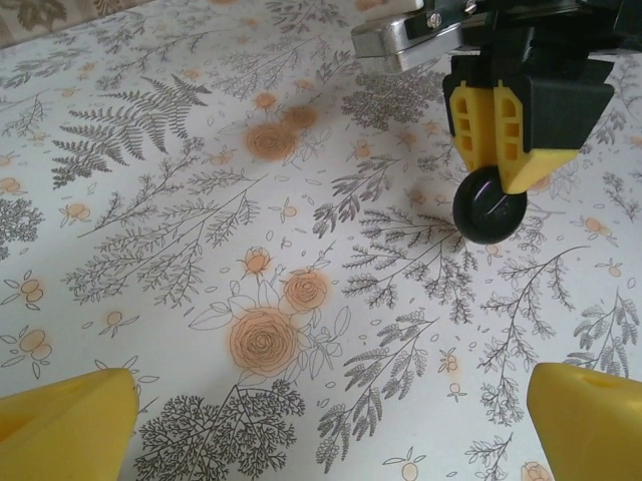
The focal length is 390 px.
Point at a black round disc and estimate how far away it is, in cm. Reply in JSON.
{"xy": [489, 214], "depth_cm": 23.3}
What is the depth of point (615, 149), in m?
0.36
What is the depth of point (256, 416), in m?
0.20
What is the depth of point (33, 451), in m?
0.06
